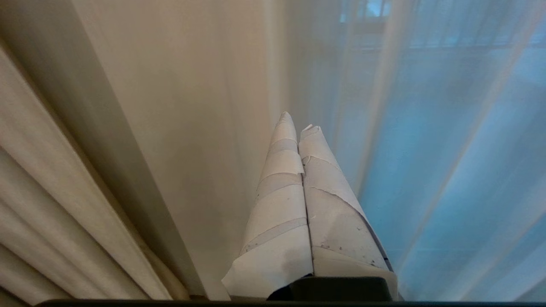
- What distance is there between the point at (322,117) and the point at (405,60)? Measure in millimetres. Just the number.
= 187
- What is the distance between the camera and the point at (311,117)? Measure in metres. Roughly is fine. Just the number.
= 0.57
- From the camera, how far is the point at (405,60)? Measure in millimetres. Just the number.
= 522
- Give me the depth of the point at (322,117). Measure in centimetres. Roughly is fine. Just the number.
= 57
